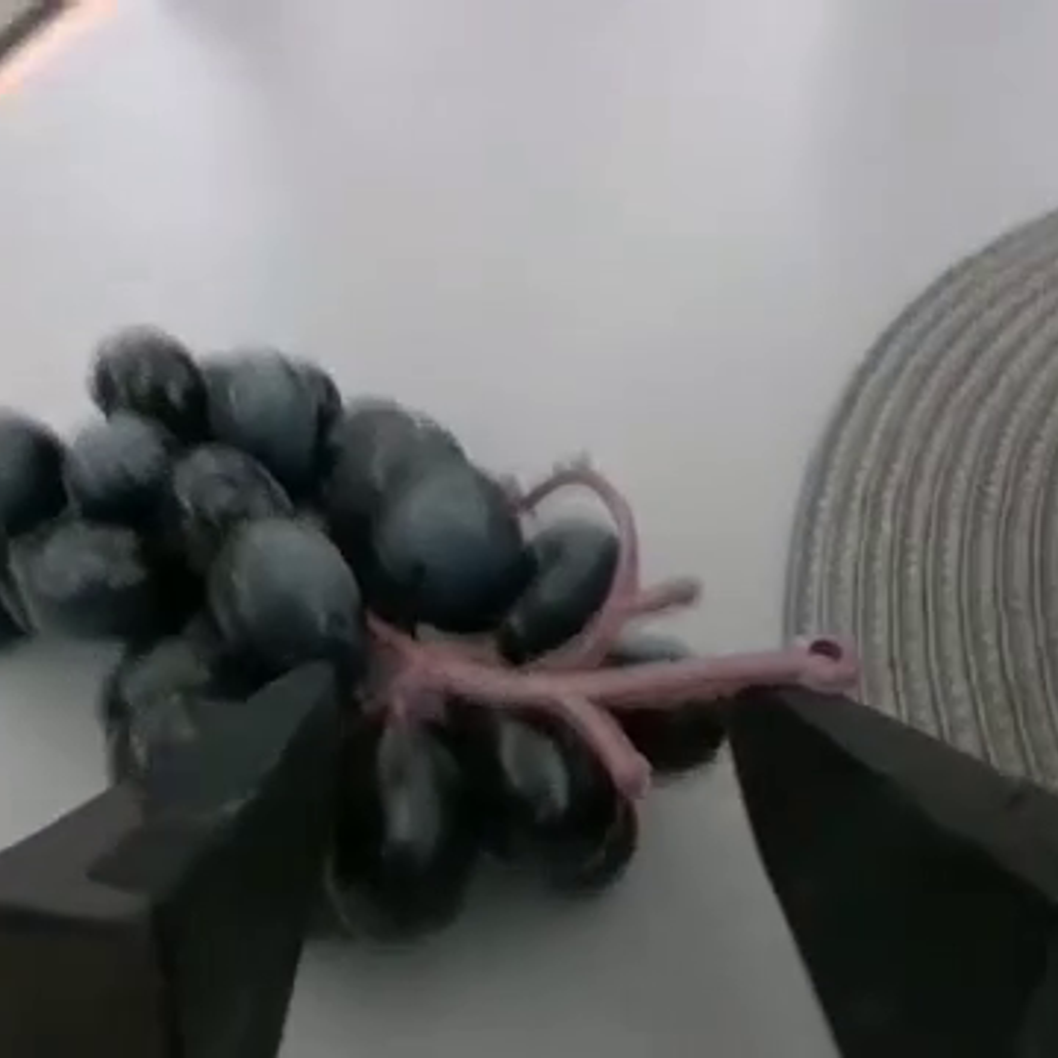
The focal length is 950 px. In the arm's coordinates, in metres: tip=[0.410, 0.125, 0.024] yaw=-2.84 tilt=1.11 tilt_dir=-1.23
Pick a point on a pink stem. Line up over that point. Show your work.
Pink stem: pixel (627, 683)
Where the gripper would land: (530, 693)
Offset right in the image ≈ 0.010 m
Offset up in the image ≈ 0.000 m
Image right, in the arm's axes = (cos(yaw), sin(yaw)) = (cos(-2.84), sin(-2.84)) = (-0.955, -0.297)
Image up, in the arm's axes = (-sin(yaw), cos(yaw)) = (0.297, -0.955)
Move = offset right · image right + offset up · image up = 0.010 · (-0.955, -0.297) + 0.000 · (0.297, -0.955) = (-0.010, -0.003) m
Target = tip + move = (0.410, 0.125) + (-0.010, -0.003) = (0.400, 0.122) m
Distance to move = √((-0.010)² + (-0.003)²) = 0.010 m
Lined up already (within 0.02 m)? 0.010 < 0.02, so yes
